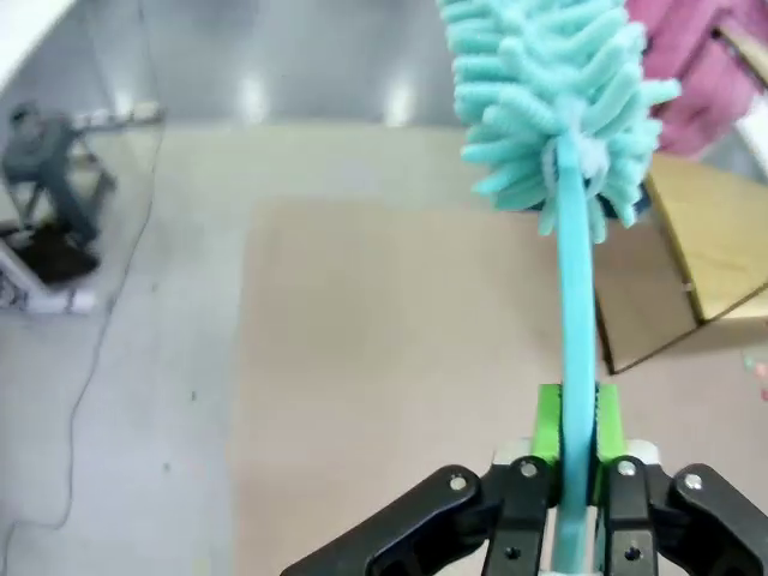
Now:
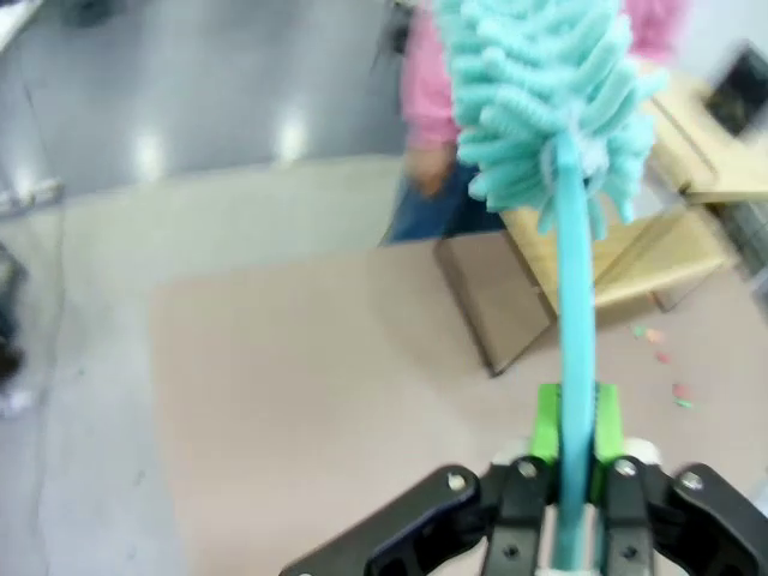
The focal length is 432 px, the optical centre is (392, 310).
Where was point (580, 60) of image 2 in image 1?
moved
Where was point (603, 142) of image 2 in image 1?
moved
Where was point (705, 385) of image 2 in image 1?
out of view
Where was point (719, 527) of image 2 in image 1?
on the gripper
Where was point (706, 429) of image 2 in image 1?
out of view
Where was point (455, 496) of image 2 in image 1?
on the gripper
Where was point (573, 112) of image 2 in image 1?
moved
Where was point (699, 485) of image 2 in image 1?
on the gripper
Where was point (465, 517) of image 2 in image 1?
on the gripper
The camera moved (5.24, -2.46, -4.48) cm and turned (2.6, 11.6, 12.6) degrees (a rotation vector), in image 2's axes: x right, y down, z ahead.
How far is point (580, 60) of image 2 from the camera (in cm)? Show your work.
Match in image 1: it moved, so can't triangulate
Depth ≈ 12.4 cm
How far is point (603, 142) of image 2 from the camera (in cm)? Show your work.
Match in image 1: it moved, so can't triangulate
Depth ≈ 13.1 cm
